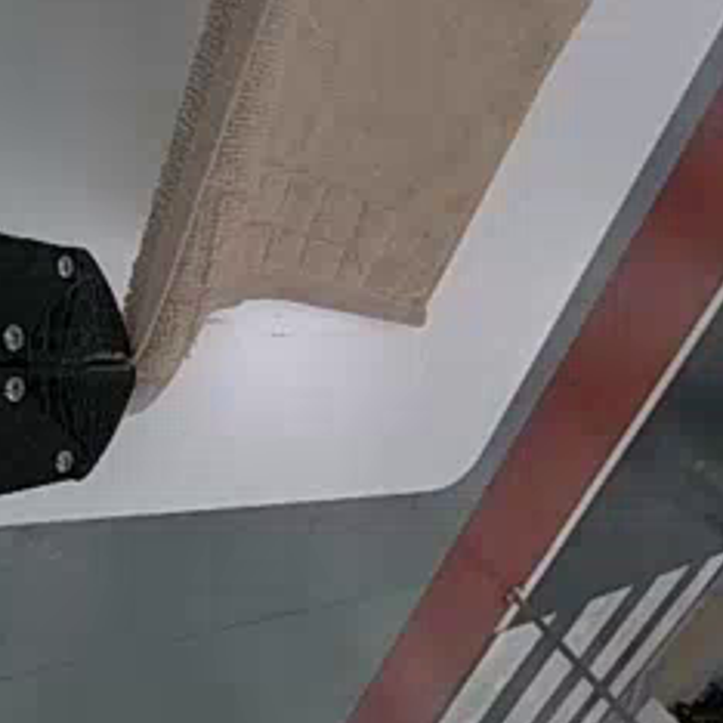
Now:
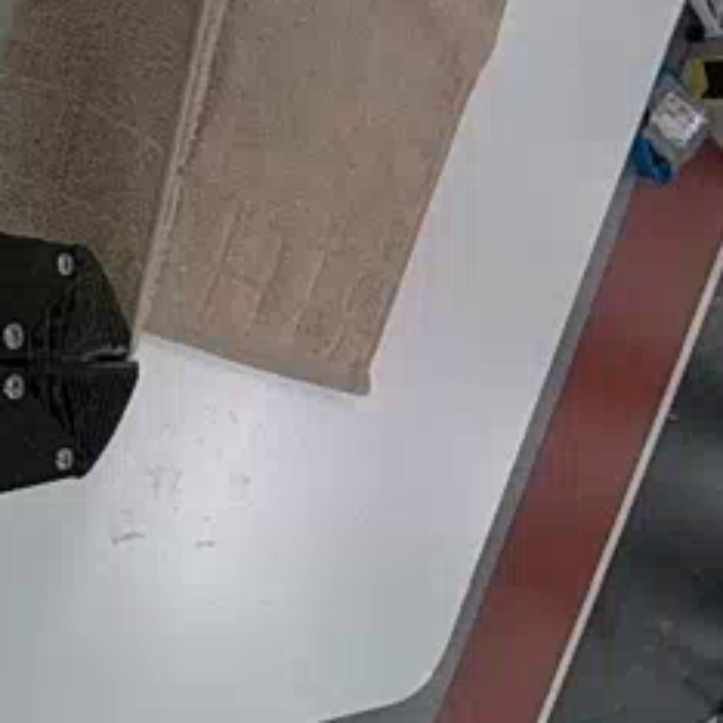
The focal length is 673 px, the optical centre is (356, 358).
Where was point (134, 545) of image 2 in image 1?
[216, 327]
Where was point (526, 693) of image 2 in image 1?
[554, 507]
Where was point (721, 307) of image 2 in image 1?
out of view
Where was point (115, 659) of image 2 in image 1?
[198, 421]
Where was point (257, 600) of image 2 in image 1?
[320, 388]
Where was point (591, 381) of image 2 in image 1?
[673, 219]
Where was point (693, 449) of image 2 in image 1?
out of view
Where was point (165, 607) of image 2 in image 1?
[240, 383]
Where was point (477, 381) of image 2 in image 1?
[547, 207]
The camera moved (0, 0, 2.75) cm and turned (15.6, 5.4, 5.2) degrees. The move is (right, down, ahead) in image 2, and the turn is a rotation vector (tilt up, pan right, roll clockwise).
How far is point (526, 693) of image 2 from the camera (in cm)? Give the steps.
Same point in image 1: (554, 507)
Lens distortion: small
Without the rotation = (554, 507) rotated by (-15.6, -5.4, -5.2) degrees = (525, 692)
Shift in x = 525 - 526 = -1 px, too small to triangulate
Depth ~ 276.2 cm
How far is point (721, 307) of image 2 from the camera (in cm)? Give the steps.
Same point in image 1: out of view, so can't triangulate
Depth ~ 299.3 cm
